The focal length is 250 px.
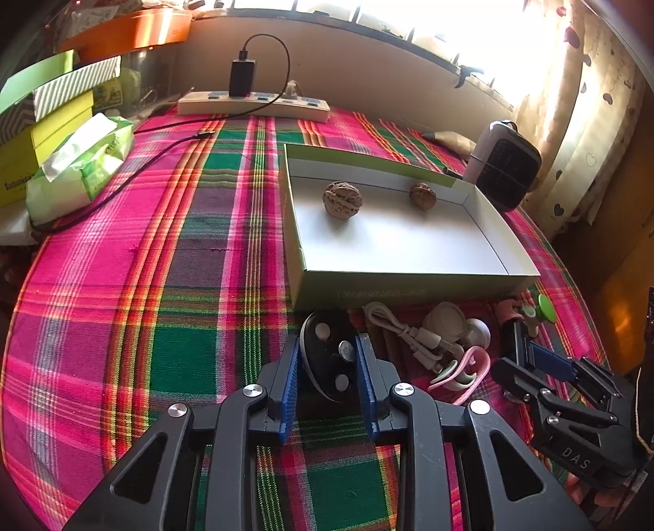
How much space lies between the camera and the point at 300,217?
0.190m

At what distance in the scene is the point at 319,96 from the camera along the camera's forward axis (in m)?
0.475

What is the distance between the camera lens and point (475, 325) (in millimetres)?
143

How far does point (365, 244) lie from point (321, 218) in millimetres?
41

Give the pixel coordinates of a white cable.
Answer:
(409, 331)

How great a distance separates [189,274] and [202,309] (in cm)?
2.7

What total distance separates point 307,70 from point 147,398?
2.047 feet

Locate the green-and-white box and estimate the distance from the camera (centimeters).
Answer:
[409,292], 14.7 centimeters

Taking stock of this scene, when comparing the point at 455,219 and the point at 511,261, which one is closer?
the point at 511,261

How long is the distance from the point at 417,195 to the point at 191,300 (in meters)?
0.222

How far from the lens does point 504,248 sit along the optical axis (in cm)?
23.3

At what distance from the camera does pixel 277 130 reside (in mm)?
298

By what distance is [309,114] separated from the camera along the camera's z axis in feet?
1.124

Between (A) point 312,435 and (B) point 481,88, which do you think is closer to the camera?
(A) point 312,435

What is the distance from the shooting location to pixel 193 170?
0.201 m

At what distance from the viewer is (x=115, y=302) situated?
112 millimetres

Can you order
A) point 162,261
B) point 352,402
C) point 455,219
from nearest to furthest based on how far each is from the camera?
point 352,402
point 162,261
point 455,219

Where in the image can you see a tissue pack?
(82, 168)

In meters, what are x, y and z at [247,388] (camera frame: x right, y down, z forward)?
(-0.027, 0.038, 0.078)

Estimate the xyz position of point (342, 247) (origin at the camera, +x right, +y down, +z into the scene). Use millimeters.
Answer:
(12, -22, 182)
